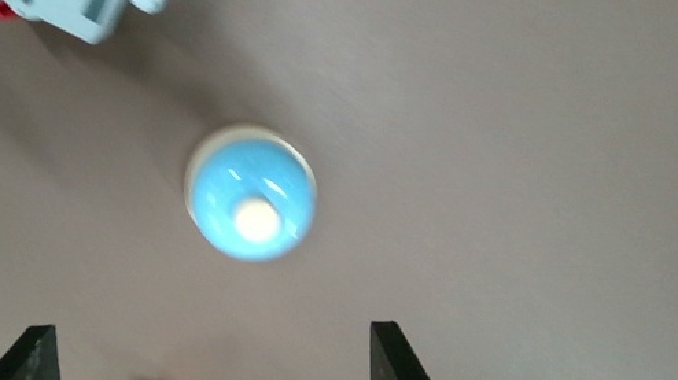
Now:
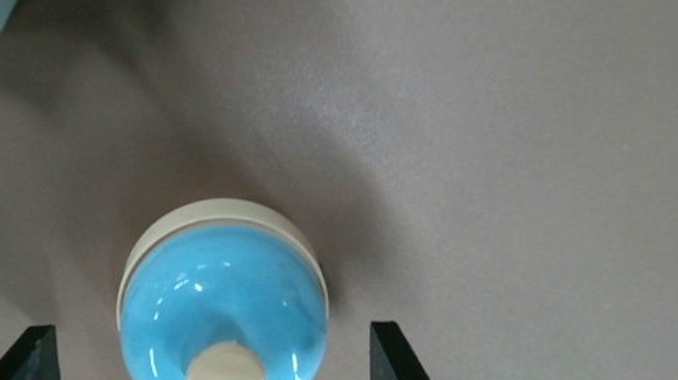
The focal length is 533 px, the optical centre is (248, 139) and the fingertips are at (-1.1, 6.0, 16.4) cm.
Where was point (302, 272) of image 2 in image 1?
[300, 170]
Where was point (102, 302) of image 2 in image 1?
[175, 195]
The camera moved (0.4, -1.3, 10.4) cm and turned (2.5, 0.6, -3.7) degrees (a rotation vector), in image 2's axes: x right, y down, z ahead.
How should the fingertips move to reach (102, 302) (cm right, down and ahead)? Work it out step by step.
Match in image 1: (175, 195)
Lens distortion: small
Corrected for the turn = (175, 195) rotated by (-2.5, -0.6, 3.7) degrees = (165, 214)
Shift in y = 214 - 302 = -88 px
Pixels from centre = 214 - 139 = 75 px
Depth = (focal length * move down - pixels from centre * move ahead) / shift = (533 * (-1.3) - 75 * 10.4) / (-88) = (-692.9 - 780) / (-88) = -1472.9 / (-88) = 16.7 cm
Right of the camera = (x - centre x) * depth / focal length = (102 - 248) * 16.7 / 533 = -4.6 cm
Down from the camera = (y - centre y) * depth / focal length = (302 - 139) * 16.7 / 533 = 5.1 cm
From the fingertips = (right, down, depth) - fingertips = (-4.6, 5.1, 16.7) - (-1.1, 6.0, 16.4) = (-3.5, -0.9, 0.3) cm
Between the fingers? maybe
